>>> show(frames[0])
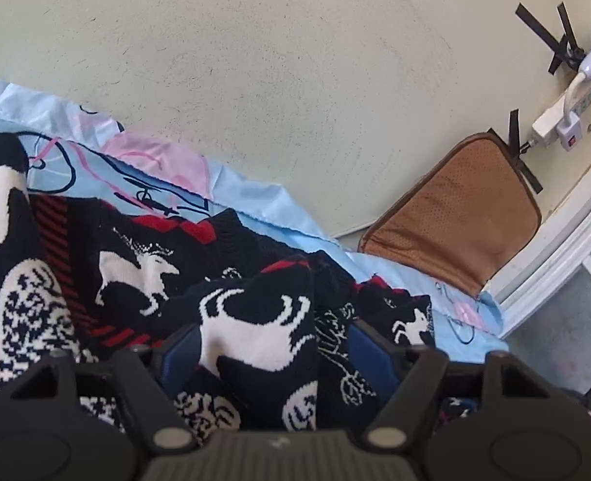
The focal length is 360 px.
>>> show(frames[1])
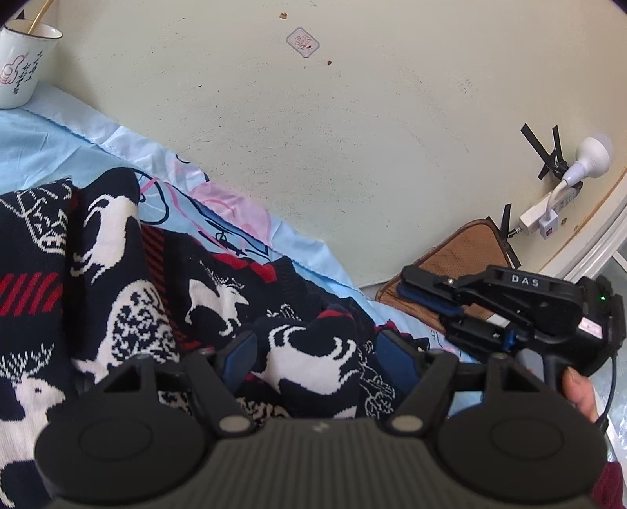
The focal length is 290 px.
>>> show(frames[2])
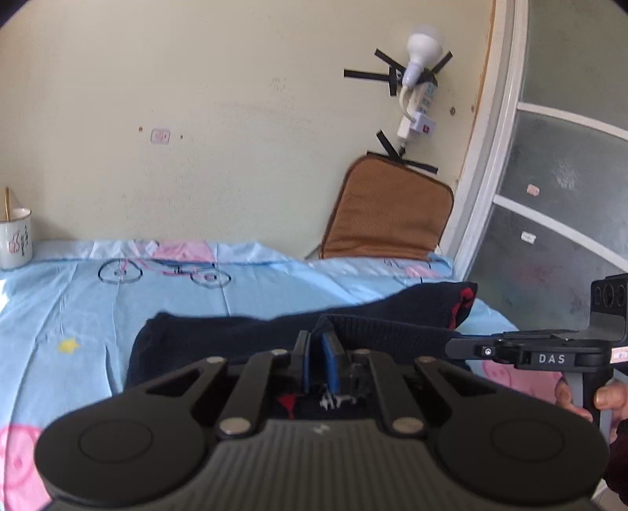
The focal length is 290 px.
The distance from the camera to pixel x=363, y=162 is 57.4 cm.
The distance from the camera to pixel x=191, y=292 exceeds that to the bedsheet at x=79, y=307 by 12.0 cm.
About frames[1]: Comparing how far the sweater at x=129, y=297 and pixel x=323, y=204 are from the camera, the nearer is the sweater at x=129, y=297.
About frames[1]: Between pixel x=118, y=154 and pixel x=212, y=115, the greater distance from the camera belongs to pixel x=212, y=115.
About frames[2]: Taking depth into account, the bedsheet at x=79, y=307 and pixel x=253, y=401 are 35.9 cm apart.
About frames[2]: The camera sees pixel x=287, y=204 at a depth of 57.0 cm.
